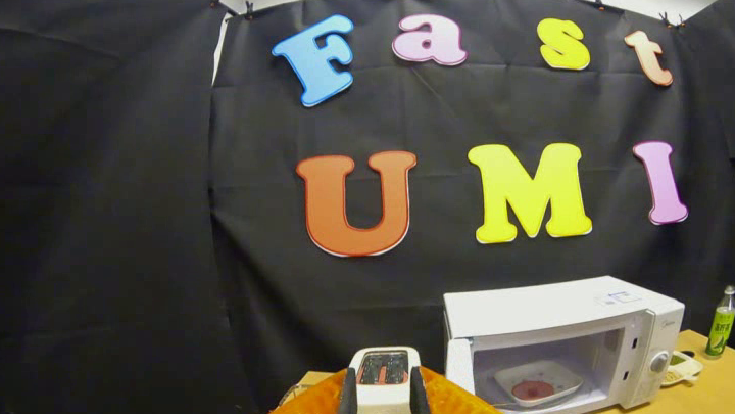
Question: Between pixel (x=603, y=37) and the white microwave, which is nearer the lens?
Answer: white microwave

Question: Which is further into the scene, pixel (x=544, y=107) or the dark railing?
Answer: No dark railing in this image.

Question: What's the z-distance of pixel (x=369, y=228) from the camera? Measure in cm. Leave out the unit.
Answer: 76.7

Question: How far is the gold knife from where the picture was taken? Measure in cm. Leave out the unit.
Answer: Gold knife not found.

